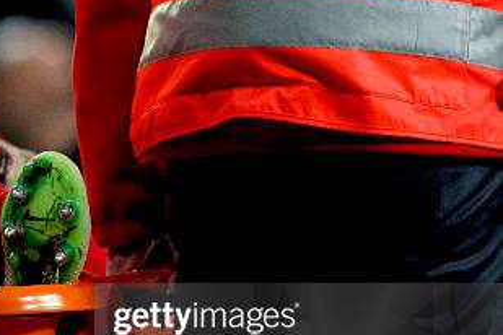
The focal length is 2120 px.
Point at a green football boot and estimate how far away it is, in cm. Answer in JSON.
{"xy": [46, 223], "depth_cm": 278.4}
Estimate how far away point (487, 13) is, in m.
2.56
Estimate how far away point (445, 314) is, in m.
2.56
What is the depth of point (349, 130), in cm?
253.0
